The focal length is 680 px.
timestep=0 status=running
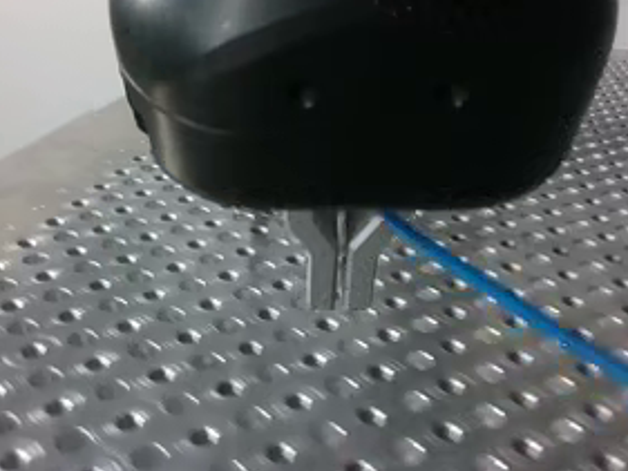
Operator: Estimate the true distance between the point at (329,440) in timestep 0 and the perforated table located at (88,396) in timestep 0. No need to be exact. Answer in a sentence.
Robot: The vector from the point at (329,440) in timestep 0 to the perforated table located at (88,396) in timestep 0 has a length of 7cm.
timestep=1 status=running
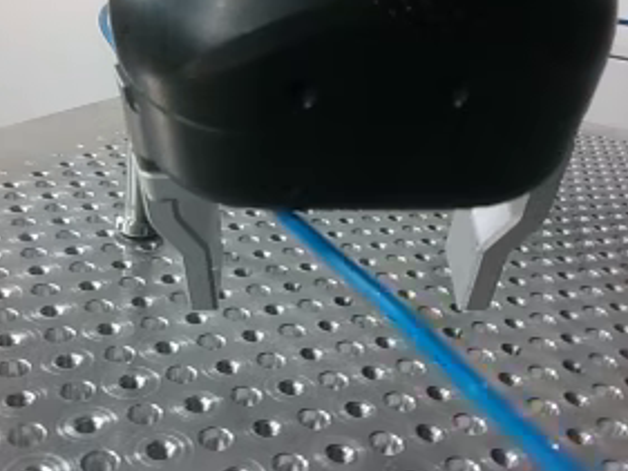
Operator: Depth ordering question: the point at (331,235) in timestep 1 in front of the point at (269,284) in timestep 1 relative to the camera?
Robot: No
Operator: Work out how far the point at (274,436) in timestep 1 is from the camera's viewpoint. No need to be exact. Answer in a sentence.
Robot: The distance from the camera to the point at (274,436) in timestep 1 is 17cm.
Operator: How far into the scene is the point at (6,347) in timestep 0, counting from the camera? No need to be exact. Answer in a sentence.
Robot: In camera coordinates, the point at (6,347) in timestep 0 has a depth of 20cm.
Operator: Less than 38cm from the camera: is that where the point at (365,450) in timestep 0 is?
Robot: Yes
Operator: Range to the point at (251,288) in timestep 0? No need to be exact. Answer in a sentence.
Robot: The distance between the lens and the point at (251,288) in timestep 0 is 24cm.
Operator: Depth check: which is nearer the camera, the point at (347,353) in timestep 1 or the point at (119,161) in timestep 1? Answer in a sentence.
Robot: Weighing the point at (347,353) in timestep 1 against the point at (119,161) in timestep 1 for camera distance, the nearer is the point at (347,353) in timestep 1.
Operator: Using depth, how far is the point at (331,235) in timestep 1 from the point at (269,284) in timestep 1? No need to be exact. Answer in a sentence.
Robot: The segment joining the point at (331,235) in timestep 1 and the point at (269,284) in timestep 1 has a length of 6cm.
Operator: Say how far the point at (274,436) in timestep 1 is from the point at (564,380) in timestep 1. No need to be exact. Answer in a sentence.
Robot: A straight line from the point at (274,436) in timestep 1 to the point at (564,380) in timestep 1 would be 10cm long.
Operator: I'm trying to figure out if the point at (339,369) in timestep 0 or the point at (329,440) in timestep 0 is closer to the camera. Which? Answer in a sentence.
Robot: Comparing how far the point at (339,369) in timestep 0 and the point at (329,440) in timestep 0 are from the camera, the nearer is the point at (329,440) in timestep 0.
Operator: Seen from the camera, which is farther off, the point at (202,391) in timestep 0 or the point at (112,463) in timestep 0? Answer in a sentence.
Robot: In terms of distance to the camera, between the point at (202,391) in timestep 0 and the point at (112,463) in timestep 0 the larger belongs to the point at (202,391) in timestep 0.
